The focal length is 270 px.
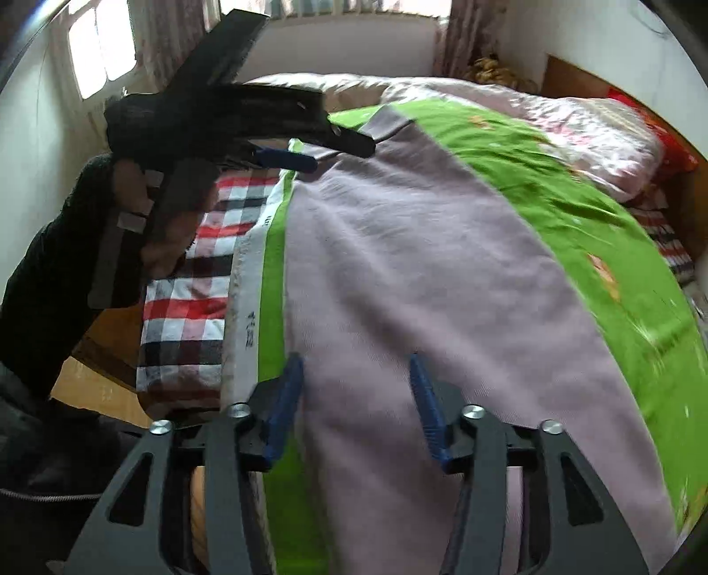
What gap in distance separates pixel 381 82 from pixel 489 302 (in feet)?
2.528

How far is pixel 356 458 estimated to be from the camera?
109 mm

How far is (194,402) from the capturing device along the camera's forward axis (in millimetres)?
355

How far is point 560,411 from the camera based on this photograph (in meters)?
0.113

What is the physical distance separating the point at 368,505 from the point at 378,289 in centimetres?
11.7

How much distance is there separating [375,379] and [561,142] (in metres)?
1.053

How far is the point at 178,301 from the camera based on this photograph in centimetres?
40.3

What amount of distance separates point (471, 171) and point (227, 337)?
0.791 ft

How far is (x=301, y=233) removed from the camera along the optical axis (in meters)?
0.203

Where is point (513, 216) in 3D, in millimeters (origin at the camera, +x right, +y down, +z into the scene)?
(129, -63, 189)

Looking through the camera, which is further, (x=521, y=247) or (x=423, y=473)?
(x=521, y=247)

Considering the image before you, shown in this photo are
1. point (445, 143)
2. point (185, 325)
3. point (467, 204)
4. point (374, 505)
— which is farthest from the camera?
point (185, 325)

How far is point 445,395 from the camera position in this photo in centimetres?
8.8

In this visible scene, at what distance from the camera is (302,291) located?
0.169 meters

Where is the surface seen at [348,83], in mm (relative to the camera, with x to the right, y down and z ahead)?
(-19, -581, 589)

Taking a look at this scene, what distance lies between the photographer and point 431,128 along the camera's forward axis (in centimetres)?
31.2

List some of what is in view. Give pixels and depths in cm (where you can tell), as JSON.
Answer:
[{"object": "pink quilt", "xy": [553, 120], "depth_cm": 79.0}, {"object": "pants", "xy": [398, 266], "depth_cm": 17.2}, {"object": "black sleeve", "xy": [67, 248]}]

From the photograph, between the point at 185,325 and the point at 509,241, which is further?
the point at 185,325
